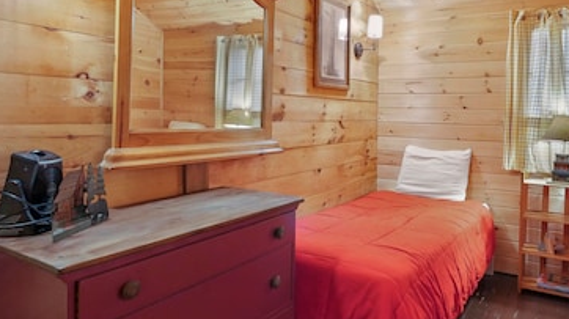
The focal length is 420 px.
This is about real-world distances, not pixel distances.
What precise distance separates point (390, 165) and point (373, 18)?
3.96 feet

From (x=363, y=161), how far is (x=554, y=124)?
1.37m

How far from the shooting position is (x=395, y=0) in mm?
3138

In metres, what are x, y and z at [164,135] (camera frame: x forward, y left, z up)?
(1.71, 0.45, 0.10)

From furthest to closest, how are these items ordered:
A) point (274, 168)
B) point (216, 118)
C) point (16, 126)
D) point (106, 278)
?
point (274, 168)
point (216, 118)
point (16, 126)
point (106, 278)

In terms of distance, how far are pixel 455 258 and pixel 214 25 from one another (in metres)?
1.57

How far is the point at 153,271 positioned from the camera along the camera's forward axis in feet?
4.13

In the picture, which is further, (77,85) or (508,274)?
(508,274)

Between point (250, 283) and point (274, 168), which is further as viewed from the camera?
point (274, 168)

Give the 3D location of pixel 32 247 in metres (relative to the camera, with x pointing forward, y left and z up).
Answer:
(1.20, 0.62, -0.21)

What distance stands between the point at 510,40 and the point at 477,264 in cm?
159

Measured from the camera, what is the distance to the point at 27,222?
50.6 inches

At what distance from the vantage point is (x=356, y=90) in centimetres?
310

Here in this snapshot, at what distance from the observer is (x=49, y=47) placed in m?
1.42

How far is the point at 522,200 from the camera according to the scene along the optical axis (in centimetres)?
260

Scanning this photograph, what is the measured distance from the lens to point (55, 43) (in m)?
1.43

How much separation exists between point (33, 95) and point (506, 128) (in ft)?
9.04

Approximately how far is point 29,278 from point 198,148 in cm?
78

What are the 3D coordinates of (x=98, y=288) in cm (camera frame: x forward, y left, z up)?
(114, 44, -30)

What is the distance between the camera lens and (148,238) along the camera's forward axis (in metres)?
1.26

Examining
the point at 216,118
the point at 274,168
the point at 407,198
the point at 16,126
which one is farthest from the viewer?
the point at 407,198

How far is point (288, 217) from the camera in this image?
1.72m

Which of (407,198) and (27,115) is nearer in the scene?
(27,115)
